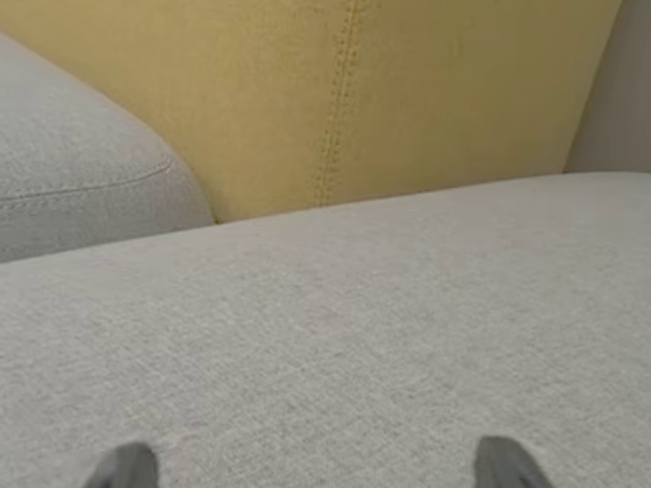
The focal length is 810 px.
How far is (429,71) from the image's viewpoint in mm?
546

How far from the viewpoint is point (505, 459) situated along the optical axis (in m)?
0.10

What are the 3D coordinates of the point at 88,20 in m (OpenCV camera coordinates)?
(-0.193, -0.178, 0.690)

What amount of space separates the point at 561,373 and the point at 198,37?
0.41 meters

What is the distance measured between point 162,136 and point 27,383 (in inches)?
17.21

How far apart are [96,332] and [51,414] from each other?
0.161ft

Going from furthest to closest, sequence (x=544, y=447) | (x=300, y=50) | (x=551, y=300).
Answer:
(x=300, y=50) > (x=551, y=300) > (x=544, y=447)

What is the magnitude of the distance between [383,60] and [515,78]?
0.12 m

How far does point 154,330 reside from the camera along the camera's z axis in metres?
0.25

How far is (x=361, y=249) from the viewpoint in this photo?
34.1 centimetres

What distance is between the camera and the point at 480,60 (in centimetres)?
57.0

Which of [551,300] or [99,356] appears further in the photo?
[551,300]

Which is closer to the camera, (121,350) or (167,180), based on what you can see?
(121,350)

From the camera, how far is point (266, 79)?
1.806ft

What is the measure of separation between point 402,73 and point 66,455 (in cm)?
40.3

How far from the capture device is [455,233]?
38.0cm

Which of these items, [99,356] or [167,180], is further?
[167,180]

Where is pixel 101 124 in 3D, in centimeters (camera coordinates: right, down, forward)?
(-14.5, -7.6, 54.0)

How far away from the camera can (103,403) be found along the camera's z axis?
0.21 metres

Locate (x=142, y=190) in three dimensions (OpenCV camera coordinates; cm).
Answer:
(-11.4, -3.2, 51.1)

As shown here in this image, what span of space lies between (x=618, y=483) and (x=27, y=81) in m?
0.49

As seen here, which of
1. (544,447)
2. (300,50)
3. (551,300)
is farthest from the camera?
(300,50)

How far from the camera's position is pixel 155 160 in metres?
0.54
